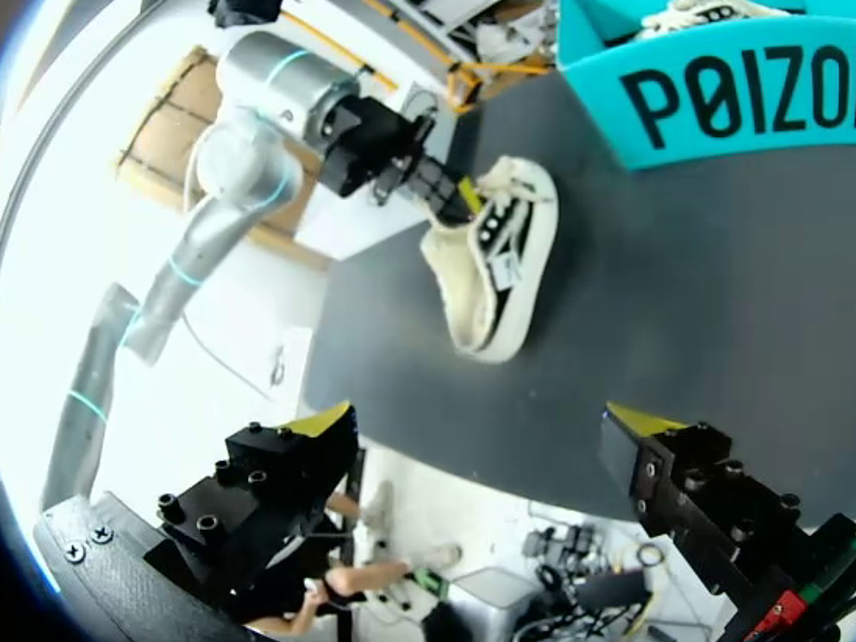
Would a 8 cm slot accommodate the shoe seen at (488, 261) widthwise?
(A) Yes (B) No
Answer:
B
